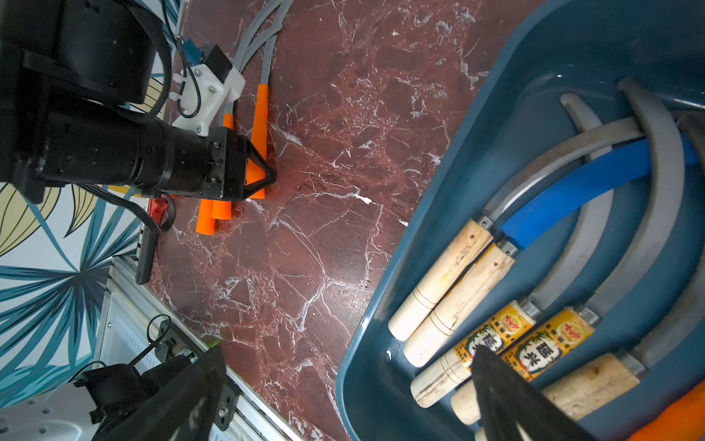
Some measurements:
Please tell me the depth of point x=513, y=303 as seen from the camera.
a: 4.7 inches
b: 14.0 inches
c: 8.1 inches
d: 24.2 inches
c
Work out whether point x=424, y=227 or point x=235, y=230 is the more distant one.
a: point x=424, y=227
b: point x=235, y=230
b
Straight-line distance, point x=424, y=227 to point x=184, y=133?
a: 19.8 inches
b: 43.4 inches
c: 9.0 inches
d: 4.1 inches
c
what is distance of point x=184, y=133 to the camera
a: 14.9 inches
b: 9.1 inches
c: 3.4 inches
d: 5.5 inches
b
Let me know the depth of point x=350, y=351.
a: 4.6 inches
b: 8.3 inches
b
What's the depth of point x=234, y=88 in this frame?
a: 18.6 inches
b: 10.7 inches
b
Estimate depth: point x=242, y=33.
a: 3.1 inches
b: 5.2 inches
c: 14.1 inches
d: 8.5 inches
c
